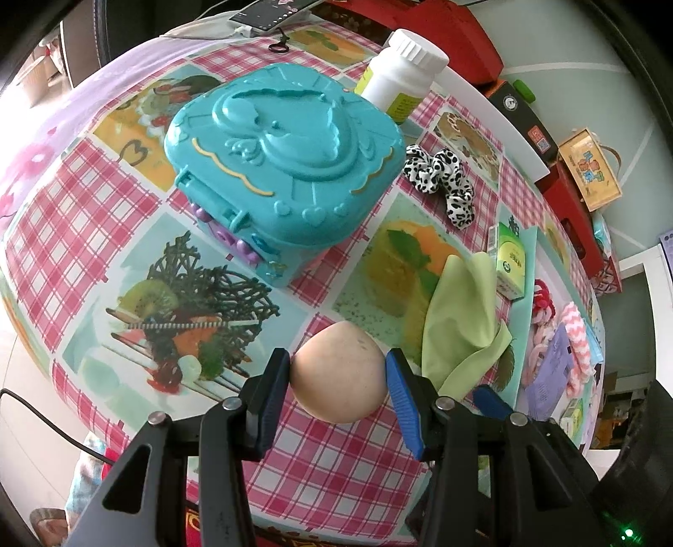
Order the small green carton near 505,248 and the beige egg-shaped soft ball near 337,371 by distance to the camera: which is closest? beige egg-shaped soft ball
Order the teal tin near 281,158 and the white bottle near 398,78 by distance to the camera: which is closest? teal tin
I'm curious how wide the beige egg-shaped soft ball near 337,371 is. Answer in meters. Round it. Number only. 0.05
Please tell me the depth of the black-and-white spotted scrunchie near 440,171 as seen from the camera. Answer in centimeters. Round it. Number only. 17
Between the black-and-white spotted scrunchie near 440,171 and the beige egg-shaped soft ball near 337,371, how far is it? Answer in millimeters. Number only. 165
